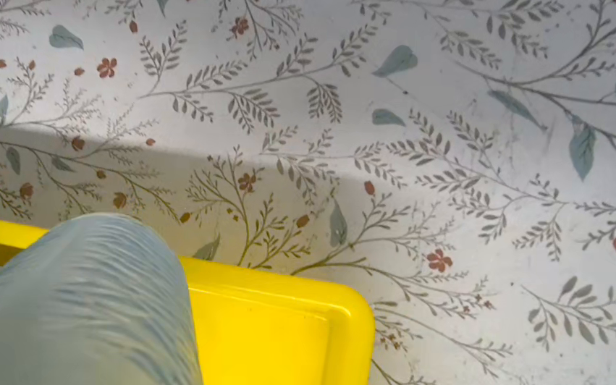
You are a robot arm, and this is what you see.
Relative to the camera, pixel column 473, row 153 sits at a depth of 35.5 centimeters.
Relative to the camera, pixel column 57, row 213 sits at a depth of 34.4 centimeters.
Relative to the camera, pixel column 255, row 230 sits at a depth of 34.2 centimeters.
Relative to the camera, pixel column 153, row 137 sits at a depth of 35.6 centimeters.
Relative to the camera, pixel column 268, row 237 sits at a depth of 34.1 centimeters.
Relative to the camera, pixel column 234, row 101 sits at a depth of 36.2 centimeters.
